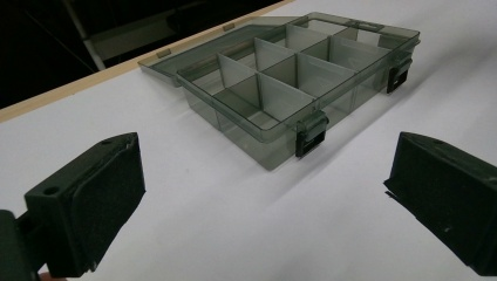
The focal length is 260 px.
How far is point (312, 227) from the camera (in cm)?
15.3
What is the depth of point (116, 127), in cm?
25.8
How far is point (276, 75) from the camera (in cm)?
23.2
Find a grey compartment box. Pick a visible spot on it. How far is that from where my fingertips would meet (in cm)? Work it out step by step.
Where the fingertips would meet: pixel (271, 145), depth ≈ 11.2 cm
Grey compartment box: pixel (294, 68), depth ≈ 24.2 cm
Forward = object depth − fingertip depth = 24.2 − 11.2 = 13.0 cm
Right of the fingertips ≈ 3.4 cm
Down from the fingertips ≈ -7.1 cm
Total distance = √(forward² + right² + down²) = √(13.0² + 3.4² + (-7.1)²) = 15.2 cm
